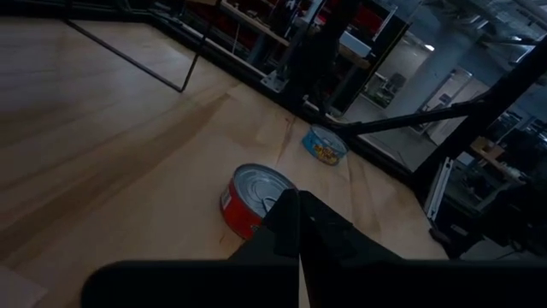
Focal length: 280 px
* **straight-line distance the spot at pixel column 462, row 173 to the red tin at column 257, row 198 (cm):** 548.5
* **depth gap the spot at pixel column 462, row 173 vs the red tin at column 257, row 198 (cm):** 443.3
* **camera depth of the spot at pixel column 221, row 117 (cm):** 43.0
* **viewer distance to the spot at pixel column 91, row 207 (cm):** 20.1
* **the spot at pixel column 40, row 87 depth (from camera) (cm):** 27.2
